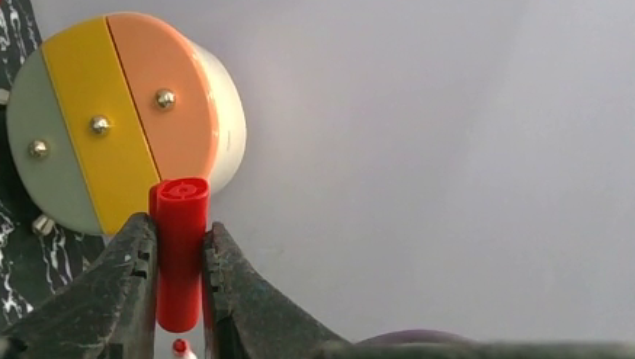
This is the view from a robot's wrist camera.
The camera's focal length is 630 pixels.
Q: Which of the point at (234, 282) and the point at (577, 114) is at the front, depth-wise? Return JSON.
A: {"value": "point at (234, 282)"}
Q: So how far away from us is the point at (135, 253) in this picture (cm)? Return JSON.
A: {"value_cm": 11}
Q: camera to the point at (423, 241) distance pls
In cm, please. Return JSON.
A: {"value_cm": 81}
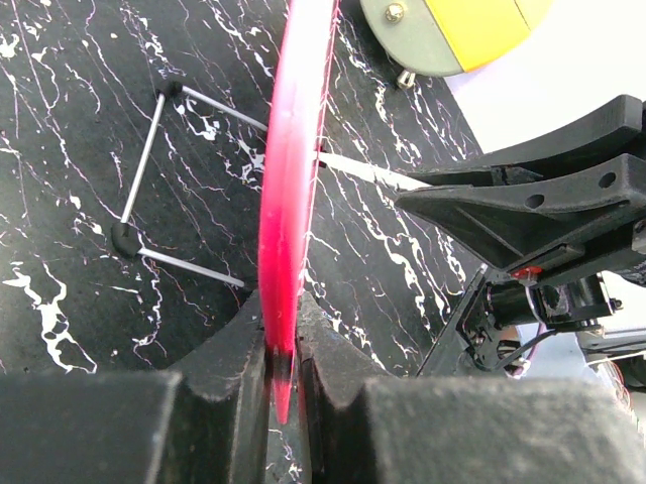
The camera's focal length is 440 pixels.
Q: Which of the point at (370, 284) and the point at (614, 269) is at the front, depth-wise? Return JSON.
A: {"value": "point at (614, 269)"}
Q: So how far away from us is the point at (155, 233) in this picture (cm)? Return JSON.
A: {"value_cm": 30}
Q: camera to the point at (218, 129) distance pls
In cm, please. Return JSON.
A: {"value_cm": 37}
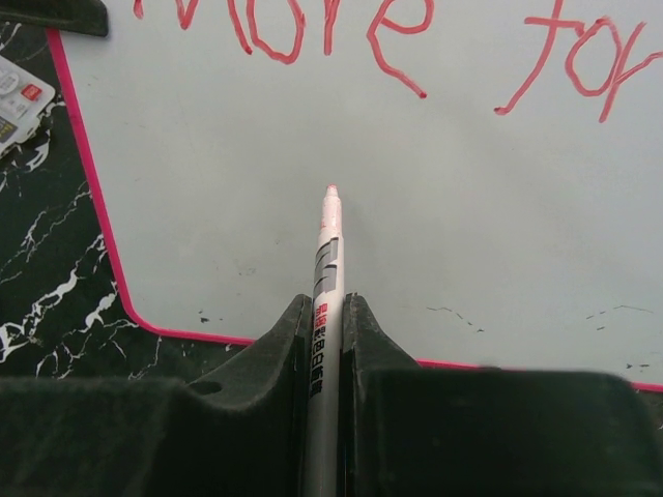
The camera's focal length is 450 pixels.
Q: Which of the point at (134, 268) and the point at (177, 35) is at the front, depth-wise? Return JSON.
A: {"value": "point at (177, 35)"}
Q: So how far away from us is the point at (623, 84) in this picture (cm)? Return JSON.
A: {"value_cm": 19}
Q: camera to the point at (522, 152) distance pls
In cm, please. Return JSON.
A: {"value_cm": 22}
